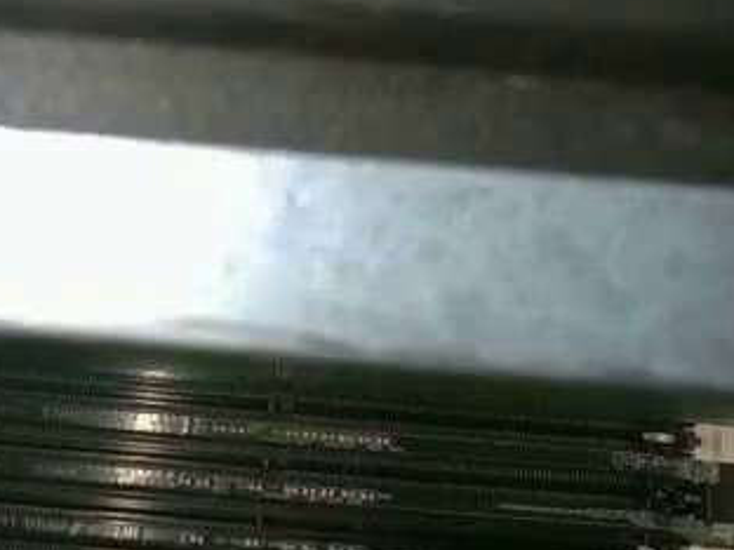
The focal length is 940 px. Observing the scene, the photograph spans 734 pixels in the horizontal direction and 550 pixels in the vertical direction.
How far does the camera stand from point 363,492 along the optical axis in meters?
0.175

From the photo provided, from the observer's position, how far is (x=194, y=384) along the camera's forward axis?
178 mm

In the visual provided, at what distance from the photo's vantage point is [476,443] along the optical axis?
0.173 m

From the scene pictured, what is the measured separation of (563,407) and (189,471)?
0.230 feet

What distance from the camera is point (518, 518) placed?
0.173 meters

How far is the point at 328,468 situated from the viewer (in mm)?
175

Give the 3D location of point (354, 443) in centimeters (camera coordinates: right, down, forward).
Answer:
(-0.2, 3.1, 17.6)

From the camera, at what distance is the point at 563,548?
0.170 metres

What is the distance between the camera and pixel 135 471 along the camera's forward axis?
0.177 m

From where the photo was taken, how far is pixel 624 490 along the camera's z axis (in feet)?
0.563

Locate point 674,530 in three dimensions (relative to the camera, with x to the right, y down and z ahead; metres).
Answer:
(0.055, 0.046, 0.165)

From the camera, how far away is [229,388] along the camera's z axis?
0.178 m

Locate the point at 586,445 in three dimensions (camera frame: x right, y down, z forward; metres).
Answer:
(0.039, 0.030, 0.165)
